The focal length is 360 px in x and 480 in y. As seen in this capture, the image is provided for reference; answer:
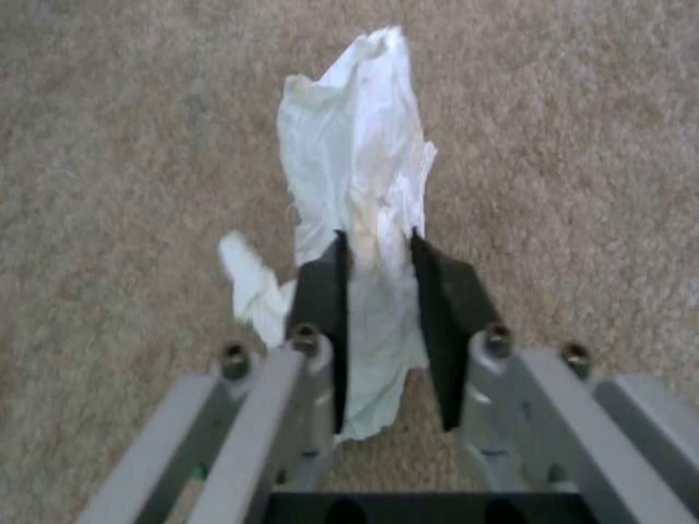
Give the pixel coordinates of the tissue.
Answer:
(357, 161)

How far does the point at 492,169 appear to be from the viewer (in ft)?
0.484

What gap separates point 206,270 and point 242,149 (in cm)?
4.7

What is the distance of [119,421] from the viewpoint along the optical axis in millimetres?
135

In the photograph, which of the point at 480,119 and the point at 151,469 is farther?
the point at 480,119

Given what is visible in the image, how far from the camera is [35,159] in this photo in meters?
0.183

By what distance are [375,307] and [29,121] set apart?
8.17 inches

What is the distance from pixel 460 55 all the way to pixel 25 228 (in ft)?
0.711

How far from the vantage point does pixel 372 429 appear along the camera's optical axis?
0.400 feet

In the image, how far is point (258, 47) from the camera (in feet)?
0.611

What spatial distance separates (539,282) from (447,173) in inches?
1.90

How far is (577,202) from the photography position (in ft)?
0.454

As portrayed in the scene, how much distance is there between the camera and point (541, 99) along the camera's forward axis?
0.155m

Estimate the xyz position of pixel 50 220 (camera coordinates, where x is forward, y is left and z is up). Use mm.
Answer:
(169, 144, 15)

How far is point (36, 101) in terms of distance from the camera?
19.6cm

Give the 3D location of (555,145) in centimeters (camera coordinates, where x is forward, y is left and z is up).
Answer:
(14.7, -8.5, 3.7)

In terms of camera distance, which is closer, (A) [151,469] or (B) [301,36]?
(A) [151,469]

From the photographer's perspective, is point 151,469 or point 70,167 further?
point 70,167
